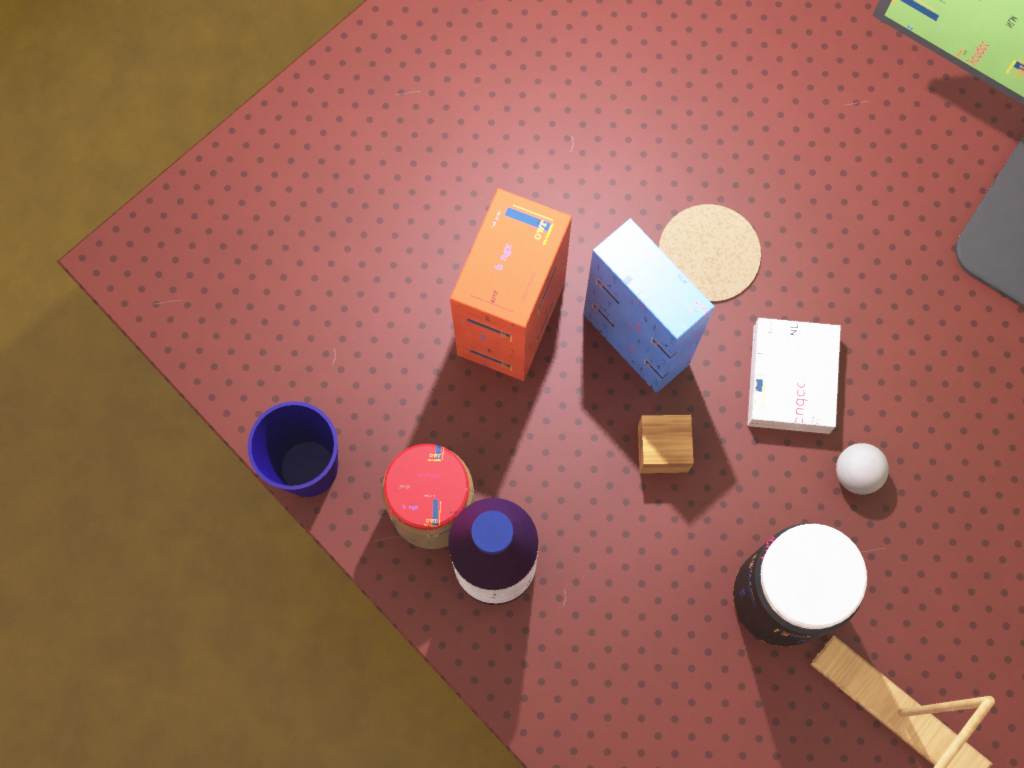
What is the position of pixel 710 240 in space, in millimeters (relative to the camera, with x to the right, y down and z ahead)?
(175, -126, 1338)

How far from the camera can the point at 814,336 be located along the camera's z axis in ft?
4.235

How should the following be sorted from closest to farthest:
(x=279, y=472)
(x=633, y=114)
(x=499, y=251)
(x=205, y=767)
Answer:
(x=499, y=251) < (x=279, y=472) < (x=633, y=114) < (x=205, y=767)

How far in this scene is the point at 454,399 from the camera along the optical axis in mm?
1307

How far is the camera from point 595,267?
3.897 ft

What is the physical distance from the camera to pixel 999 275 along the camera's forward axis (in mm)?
1323

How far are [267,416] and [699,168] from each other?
449mm

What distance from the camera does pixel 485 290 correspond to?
3.799ft

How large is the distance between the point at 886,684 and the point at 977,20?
529 millimetres

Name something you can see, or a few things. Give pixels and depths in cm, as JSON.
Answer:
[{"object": "jar", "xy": [426, 494], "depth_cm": 118.0}, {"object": "block", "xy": [665, 444], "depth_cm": 125.5}]

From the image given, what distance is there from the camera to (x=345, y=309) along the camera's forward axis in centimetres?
132.7

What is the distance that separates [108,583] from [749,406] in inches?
42.24

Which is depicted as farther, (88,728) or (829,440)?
(88,728)

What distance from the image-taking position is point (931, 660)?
4.109 feet

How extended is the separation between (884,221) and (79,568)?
120.8cm

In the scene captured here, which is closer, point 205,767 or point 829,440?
point 829,440

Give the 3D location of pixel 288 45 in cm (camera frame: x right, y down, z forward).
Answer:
(-32.7, -49.6, 222.3)

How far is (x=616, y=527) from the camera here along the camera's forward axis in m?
1.280
